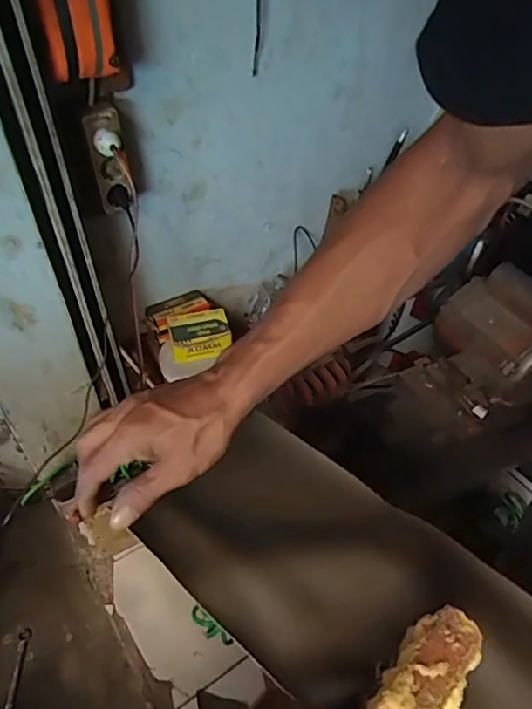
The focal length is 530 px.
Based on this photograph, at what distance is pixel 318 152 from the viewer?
111.5 cm

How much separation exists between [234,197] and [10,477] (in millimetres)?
733

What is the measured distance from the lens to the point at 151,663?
3.037 feet

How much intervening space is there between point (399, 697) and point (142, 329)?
3.016 ft

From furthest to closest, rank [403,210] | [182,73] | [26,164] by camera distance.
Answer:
[182,73] → [26,164] → [403,210]

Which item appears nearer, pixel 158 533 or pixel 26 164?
pixel 158 533

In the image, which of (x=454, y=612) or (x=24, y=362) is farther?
(x=24, y=362)

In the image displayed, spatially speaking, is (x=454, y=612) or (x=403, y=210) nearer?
(x=454, y=612)

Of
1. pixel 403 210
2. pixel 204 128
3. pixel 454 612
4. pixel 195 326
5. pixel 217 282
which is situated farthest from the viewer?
pixel 217 282

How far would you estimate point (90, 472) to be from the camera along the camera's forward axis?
0.39 meters

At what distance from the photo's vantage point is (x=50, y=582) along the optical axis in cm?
101.5

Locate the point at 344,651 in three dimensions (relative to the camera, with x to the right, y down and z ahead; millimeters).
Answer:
(54, 202, 354)

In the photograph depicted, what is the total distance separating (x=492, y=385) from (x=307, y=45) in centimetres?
65.6

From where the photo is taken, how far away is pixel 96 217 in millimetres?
862

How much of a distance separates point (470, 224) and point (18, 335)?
662 millimetres

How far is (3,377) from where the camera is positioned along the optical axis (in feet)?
2.69

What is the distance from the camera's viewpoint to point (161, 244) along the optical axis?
3.352 ft

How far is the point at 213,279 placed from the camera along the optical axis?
3.756 ft

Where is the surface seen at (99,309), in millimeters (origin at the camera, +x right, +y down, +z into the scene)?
(-265, -72, 844)

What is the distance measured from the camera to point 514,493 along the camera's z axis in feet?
3.68

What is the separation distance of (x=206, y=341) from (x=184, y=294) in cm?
15.1

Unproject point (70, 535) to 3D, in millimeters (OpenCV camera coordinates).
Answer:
(-406, 376, 1077)

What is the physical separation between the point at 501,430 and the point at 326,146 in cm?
65.6
